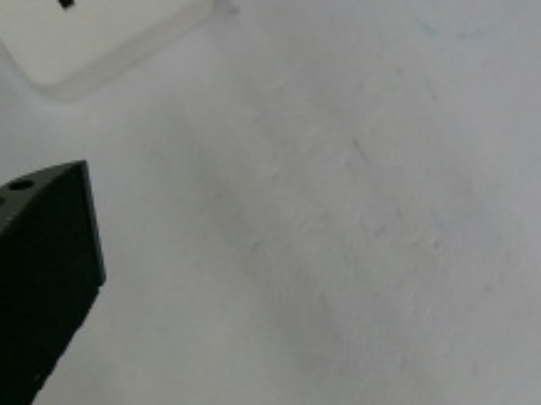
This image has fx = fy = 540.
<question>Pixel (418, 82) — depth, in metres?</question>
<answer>0.264 m from the camera.</answer>
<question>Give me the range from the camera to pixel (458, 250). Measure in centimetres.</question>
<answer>About 26.4 cm from the camera.</answer>
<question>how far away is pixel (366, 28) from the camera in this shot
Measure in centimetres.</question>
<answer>About 26.1 cm from the camera.</answer>
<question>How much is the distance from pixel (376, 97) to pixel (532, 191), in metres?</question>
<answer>That's roughly 0.096 m.</answer>
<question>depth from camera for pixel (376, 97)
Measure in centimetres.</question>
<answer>Estimated at 26.1 cm.</answer>
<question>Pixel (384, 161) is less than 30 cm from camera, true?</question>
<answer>Yes.</answer>
